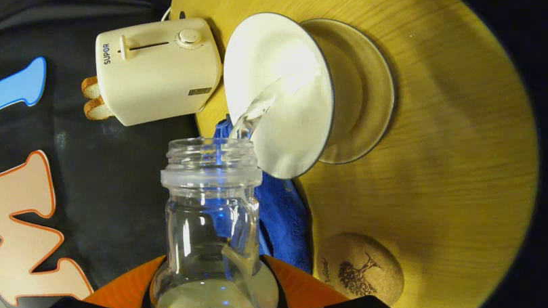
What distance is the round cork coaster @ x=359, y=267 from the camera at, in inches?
I'd say 7.0 inches.

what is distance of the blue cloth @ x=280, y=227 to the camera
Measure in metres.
About 0.249 metres.

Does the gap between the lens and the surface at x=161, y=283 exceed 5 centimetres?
yes

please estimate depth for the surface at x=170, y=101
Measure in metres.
I'd say 0.308 metres.

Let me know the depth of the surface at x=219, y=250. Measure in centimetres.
Depth: 8.2 centimetres.

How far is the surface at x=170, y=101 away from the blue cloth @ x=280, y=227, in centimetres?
Approximately 26.7 centimetres.

